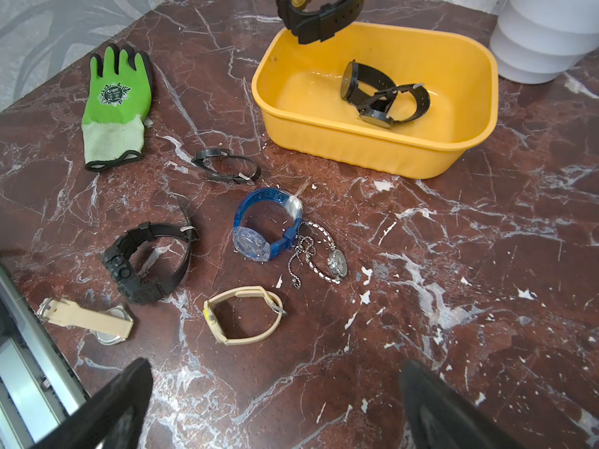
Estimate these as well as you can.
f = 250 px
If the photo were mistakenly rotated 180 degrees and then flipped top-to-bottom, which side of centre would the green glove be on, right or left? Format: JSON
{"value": "right"}
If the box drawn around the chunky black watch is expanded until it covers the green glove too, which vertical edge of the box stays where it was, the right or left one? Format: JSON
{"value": "right"}
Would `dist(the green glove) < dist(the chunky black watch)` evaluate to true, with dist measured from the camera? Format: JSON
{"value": "no"}
